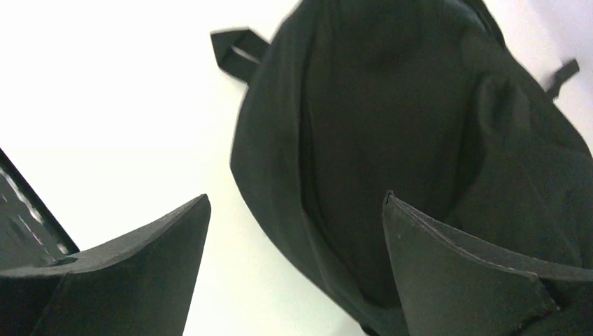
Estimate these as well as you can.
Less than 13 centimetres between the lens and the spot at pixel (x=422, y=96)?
Nope
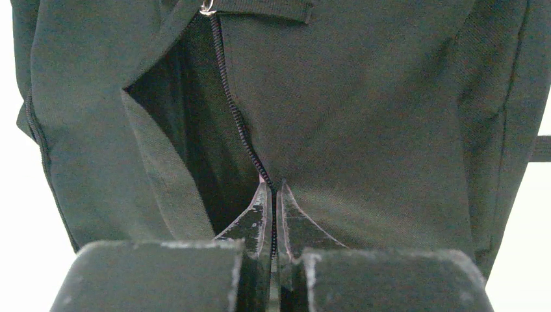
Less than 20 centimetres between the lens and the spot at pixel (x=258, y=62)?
Yep
